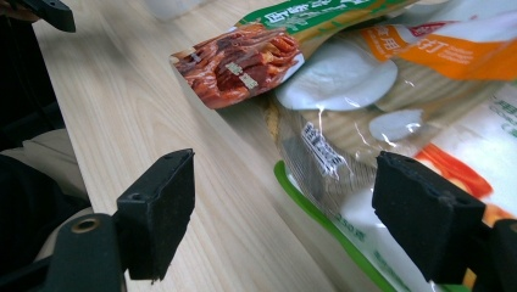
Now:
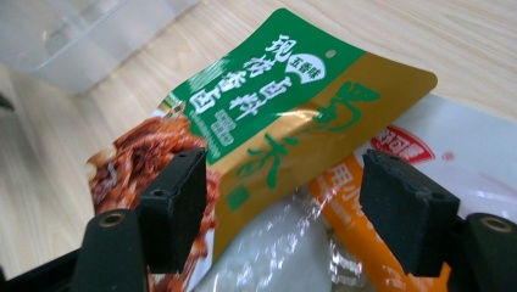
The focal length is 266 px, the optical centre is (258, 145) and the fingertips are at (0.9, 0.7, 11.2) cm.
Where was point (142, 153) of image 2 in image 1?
[226, 40]
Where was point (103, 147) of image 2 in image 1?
[183, 49]
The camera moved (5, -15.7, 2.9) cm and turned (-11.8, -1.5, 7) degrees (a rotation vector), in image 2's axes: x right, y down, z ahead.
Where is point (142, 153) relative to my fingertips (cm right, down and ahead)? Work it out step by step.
Match in image 1: (226, 40)
Lens distortion: small
Corrected for the turn = (226, 40) rotated by (11.8, 1.5, -7) degrees = (212, -24)
Parallax in y = -24 - 153 = -177 px
Pixels from centre = -24 - 145 = -169 px
Depth = (focal length * move down - pixels from centre * move ahead) / parallax = (266 * (-15.7) - (-169) * 2.9) / (-177) = (-4176.2 - (-490.1)) / (-177) = -3686.1 / (-177) = 20.8 cm
Right of the camera = (x - centre x) * depth / focal length = (142 - 258) * 20.8 / 266 = -9.1 cm
Down from the camera = (y - centre y) * depth / focal length = (153 - 145) * 20.8 / 266 = 0.6 cm
From the fingertips = (right, down, depth) - fingertips = (-9.1, 0.6, 20.8) - (0.9, 0.7, 11.2) = (-10.0, -0.1, 9.6) cm
Would the fingertips close on that exact spot? no
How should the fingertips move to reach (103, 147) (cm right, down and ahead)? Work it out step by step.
Match in image 1: (183, 49)
Lens distortion: small
Corrected for the turn = (183, 49) rotated by (11.8, 1.5, -7) degrees = (168, -7)
Parallax in y = -7 - 147 = -154 px
Pixels from centre = -7 - 145 = -152 px
Depth = (focal length * move down - pixels from centre * move ahead) / parallax = (266 * (-15.7) - (-152) * 2.9) / (-154) = (-4176.2 - (-440.8)) / (-154) = -3735.4 / (-154) = 24.3 cm
Right of the camera = (x - centre x) * depth / focal length = (103 - 258) * 24.3 / 266 = -14.2 cm
Down from the camera = (y - centre y) * depth / focal length = (147 - 145) * 24.3 / 266 = 0.2 cm
From the fingertips = (right, down, depth) - fingertips = (-14.2, 0.2, 24.3) - (0.9, 0.7, 11.2) = (-15.1, -0.5, 13.1) cm
Would the fingertips close on that exact spot? no
